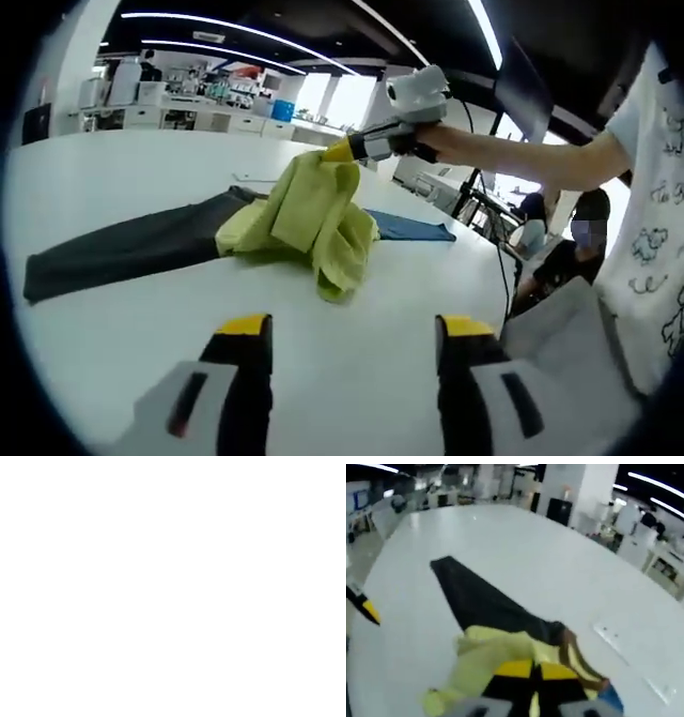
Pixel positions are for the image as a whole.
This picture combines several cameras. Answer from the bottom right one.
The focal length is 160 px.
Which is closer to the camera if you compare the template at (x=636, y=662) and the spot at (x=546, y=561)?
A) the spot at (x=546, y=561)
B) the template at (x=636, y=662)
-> B) the template at (x=636, y=662)
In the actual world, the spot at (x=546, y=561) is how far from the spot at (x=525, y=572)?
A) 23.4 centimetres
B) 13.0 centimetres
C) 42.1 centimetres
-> B) 13.0 centimetres
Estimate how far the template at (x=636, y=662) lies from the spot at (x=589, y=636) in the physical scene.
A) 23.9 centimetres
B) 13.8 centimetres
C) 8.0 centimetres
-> B) 13.8 centimetres
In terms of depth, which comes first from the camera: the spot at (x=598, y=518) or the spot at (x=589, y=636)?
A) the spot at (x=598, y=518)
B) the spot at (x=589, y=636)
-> B) the spot at (x=589, y=636)
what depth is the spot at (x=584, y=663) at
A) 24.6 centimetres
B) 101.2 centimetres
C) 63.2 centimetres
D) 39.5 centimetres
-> A) 24.6 centimetres
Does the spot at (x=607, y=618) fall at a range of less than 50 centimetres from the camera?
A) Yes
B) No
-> A) Yes
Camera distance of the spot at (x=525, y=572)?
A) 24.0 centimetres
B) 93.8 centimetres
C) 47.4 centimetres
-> C) 47.4 centimetres
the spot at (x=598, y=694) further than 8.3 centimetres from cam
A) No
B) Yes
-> B) Yes
